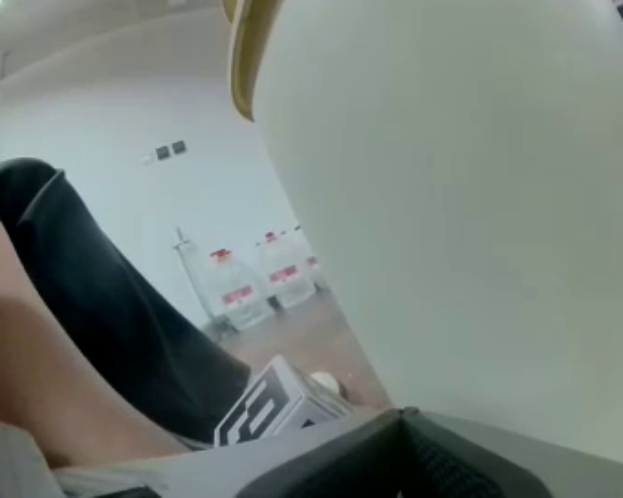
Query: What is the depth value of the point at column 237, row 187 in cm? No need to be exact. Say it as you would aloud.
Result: Two hundred twenty-six centimetres.
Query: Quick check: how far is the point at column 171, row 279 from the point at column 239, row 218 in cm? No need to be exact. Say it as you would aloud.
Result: Sixty-seven centimetres.
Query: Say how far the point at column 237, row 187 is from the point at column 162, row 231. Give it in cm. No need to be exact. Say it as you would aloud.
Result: Sixty-five centimetres.
